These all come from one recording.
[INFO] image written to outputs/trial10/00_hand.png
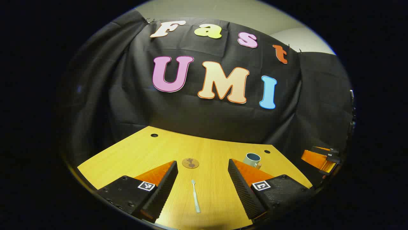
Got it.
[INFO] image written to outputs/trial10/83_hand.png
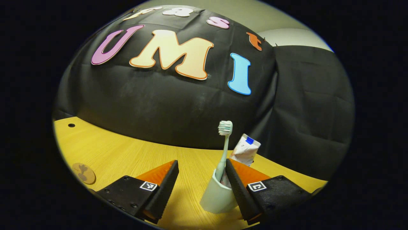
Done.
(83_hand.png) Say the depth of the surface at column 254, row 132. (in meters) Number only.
0.576
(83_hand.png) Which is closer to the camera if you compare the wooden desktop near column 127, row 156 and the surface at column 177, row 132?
wooden desktop near column 127, row 156
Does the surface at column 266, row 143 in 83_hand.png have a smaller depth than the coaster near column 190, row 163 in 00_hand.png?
No
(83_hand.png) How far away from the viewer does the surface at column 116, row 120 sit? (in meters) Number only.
0.322
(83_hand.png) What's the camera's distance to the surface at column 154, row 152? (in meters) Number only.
0.298
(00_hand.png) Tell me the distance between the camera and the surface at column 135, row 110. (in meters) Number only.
0.694
